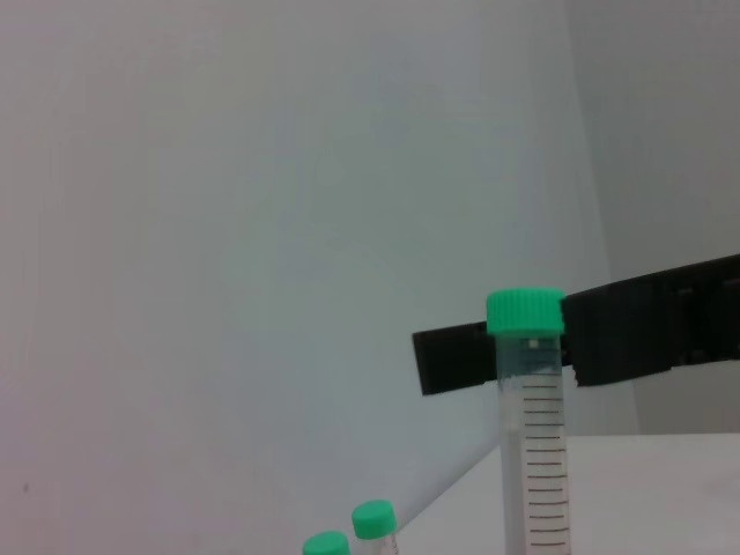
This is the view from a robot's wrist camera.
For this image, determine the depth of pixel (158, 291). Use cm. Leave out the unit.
47.1

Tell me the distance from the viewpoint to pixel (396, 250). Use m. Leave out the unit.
0.679

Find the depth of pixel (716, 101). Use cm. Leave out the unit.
88.3

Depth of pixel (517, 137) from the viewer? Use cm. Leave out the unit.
88.8

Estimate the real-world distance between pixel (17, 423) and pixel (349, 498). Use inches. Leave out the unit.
11.2

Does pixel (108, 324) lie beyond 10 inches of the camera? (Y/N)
Y

